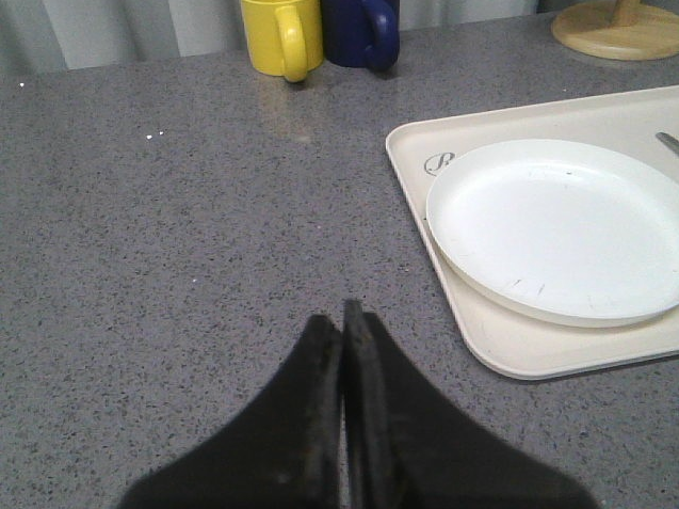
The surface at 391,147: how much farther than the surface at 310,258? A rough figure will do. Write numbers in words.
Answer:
eight centimetres
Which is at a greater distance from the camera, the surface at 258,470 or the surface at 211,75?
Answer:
the surface at 211,75
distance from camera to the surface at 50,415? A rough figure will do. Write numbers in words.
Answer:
thirty centimetres
